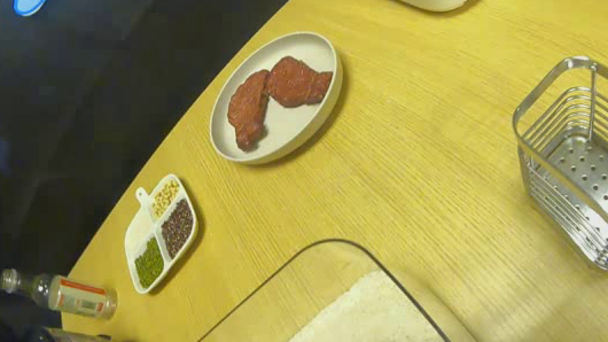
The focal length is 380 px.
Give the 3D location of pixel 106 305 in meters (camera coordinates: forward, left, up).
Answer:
(0.502, 0.322, -0.249)

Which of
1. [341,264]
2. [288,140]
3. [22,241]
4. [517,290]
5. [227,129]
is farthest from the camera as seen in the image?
[22,241]

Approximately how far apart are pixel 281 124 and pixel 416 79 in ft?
0.569

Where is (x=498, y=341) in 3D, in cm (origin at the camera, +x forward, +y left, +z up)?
(21.3, -14.9, -13.1)

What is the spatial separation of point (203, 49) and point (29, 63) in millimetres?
315

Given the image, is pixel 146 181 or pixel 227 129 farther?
pixel 146 181

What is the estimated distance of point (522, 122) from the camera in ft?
0.911

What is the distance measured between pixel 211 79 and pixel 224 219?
1.149 feet

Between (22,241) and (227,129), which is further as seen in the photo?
(22,241)

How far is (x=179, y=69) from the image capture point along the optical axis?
2.034 ft

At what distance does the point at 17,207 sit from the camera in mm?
572

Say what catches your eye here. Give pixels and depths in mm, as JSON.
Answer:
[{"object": "little bottle", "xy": [63, 292], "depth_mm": 449}]

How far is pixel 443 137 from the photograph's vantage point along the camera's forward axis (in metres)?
0.320

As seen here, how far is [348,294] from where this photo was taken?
296 mm

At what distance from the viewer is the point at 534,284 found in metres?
0.219

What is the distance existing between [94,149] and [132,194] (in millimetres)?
125

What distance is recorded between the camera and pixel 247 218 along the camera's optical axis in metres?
0.421

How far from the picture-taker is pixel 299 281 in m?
0.340
